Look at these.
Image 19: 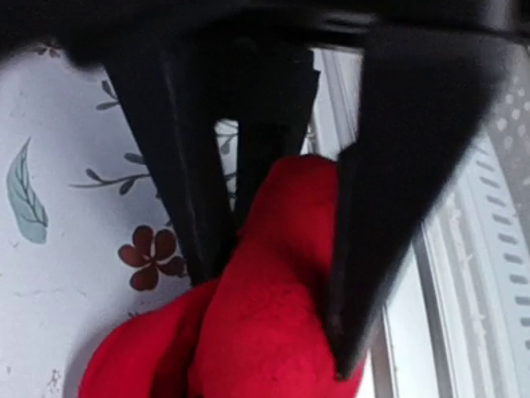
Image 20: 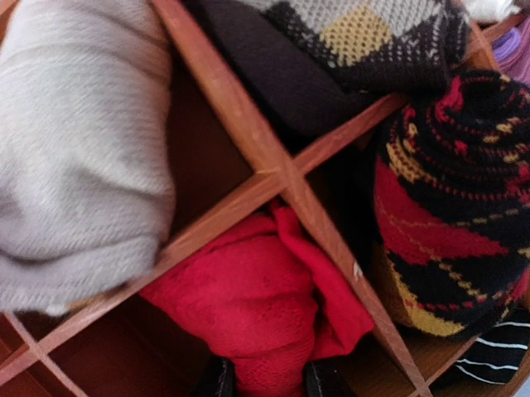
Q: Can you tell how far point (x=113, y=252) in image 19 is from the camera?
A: 0.115 m
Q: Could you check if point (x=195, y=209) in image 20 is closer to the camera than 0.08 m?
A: No
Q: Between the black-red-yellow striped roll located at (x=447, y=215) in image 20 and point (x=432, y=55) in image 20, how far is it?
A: 0.034 m
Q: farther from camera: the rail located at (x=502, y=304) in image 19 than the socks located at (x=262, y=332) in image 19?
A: Yes
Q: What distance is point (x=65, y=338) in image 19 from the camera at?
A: 0.099 m
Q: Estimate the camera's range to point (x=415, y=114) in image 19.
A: 0.061 m
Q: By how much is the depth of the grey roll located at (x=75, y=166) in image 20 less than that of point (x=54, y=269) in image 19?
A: 0.058 m
